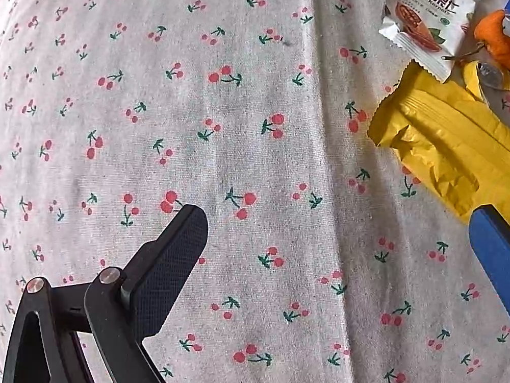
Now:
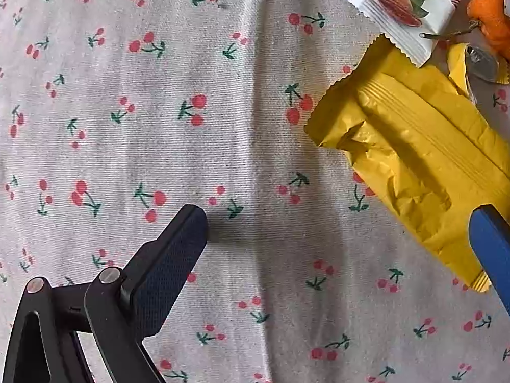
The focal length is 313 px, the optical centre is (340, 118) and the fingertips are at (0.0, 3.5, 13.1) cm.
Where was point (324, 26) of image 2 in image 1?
[367, 56]
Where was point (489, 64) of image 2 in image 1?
[496, 75]
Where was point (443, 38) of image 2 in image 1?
[458, 58]
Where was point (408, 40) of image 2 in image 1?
[433, 62]
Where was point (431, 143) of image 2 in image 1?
[458, 138]
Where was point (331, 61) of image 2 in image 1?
[375, 83]
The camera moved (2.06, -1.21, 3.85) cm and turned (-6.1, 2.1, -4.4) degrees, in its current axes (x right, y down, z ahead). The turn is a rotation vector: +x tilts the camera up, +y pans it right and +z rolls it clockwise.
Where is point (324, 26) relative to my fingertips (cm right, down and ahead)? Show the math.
In image 1: (367, 56)
Lens distortion: small
Corrected for the turn = (367, 56) rotated by (6.1, -2.1, 4.4) degrees = (362, 23)
Disparity in x = 362 − 324 = 38 px
Pixels from centre = 362 − 340 = 22 px
Depth = (focal length × move right − pixels from centre × move ahead) ÷ disparity = (313 × 2.06 − 22 × 3.85) ÷ 38 = (644.78 − 84.7) ÷ 38 = 560.08 ÷ 38 = 14.7 cm
Right of the camera ≈ -0.8 cm
Down from the camera ≈ -4.5 cm
Offset = (right, down, depth) − fingertips = (-0.8, -4.5, 14.7) − (0.0, 3.5, 13.1) = (-0.8, -8.0, 1.6) cm
Is that point where the fingertips would close? no
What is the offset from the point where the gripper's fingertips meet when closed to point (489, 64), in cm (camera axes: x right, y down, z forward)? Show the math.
In image 1: (496, 75)
Lens distortion: too large to triangulate
Estimated depth ≈ 14.3 cm
Right of the camera ≈ 7.5 cm
Down from the camera ≈ -2.7 cm
Offset = (right, down, depth) − fingertips = (7.5, -2.7, 14.3) − (0.0, 3.5, 13.1) = (7.5, -6.2, 1.2) cm
Is that point where the fingertips would close? no
